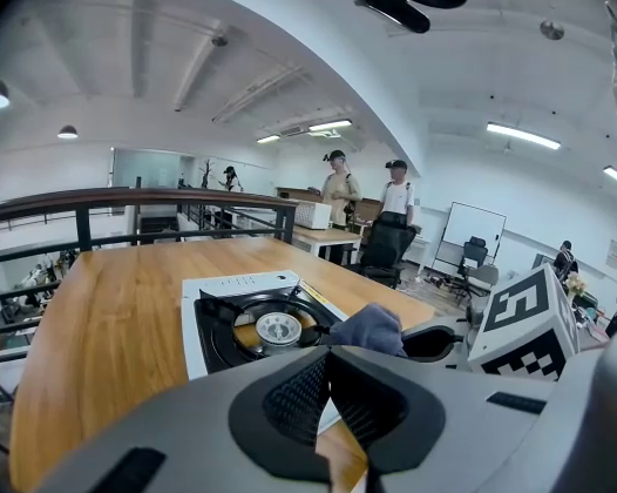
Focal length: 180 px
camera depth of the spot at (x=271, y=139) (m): 5.2
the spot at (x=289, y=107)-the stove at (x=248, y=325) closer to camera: stove at (x=248, y=325)
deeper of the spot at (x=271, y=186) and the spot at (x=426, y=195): spot at (x=271, y=186)
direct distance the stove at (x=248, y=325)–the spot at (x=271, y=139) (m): 6.2
